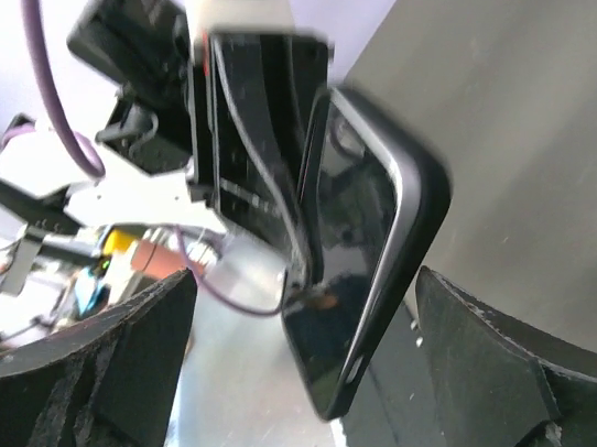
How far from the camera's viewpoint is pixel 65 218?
50.8 cm

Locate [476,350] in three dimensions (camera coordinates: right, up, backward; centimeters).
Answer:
(4.0, -2.9, -9.6)

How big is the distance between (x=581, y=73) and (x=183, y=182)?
0.369 metres

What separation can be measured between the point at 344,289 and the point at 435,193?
0.065 m

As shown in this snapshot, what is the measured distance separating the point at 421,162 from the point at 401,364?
282mm

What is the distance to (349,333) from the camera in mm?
169

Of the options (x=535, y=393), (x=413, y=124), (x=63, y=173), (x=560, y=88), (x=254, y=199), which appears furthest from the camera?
(x=413, y=124)

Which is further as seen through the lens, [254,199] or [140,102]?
[140,102]

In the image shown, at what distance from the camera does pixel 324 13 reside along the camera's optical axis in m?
0.656

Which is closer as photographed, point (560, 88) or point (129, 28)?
point (129, 28)

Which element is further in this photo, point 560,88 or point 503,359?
point 560,88

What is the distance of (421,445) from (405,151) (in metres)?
0.273

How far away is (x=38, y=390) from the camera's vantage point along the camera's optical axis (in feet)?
0.214

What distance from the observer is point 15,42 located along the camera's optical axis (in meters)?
0.632

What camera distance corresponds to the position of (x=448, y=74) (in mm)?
454

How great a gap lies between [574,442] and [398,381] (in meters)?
0.314

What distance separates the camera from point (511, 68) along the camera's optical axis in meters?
0.380

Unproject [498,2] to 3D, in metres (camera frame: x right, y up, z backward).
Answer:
(0.205, 0.227, -0.429)

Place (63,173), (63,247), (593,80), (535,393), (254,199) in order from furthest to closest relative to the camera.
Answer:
1. (63,247)
2. (63,173)
3. (593,80)
4. (254,199)
5. (535,393)

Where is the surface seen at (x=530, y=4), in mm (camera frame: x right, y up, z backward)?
(217, 205, -389)

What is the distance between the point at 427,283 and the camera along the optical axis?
0.136m

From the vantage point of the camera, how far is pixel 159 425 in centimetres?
11.6
